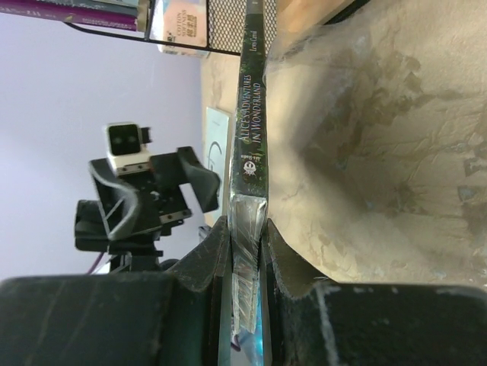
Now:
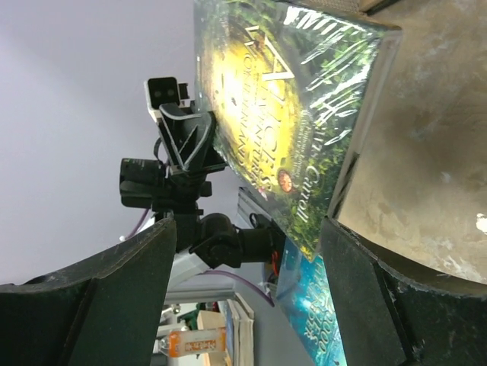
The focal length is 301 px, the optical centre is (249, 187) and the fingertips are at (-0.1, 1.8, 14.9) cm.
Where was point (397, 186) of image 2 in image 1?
[331, 217]
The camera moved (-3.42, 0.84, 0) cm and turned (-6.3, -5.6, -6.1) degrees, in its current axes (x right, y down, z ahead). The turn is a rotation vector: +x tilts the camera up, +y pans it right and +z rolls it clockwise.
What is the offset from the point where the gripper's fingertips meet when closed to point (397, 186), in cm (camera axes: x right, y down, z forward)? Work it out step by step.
Match in image 1: (331, 217)
Lens distortion: small
With the camera's turn undone = (331, 217) rotated by (6.3, 5.6, 6.1) degrees = (361, 195)
Disparity in x = 361 − 397 = -36 px
Pixels from centre = 361 − 249 = 112 px
Depth = (focal length × move right − pixels from centre × move ahead) / disparity = (301 × (-3.42) − 112 × 0) / (-36) = (-1029.42 − 0) / (-36) = -1029.42 / (-36) = 28.6 cm
Right of the camera = (x − centre x) × depth / focal length = (397 − 249) × 28.6 / 301 = 14.1 cm
Down from the camera = (y − centre y) × depth / focal length = (186 − 187) × 28.6 / 301 = -0.1 cm
Offset = (right, down, depth) − fingertips = (14.1, -0.1, 28.6) − (-0.1, 1.8, 14.9) = (14.2, -1.9, 13.7) cm
Between the fingers? no
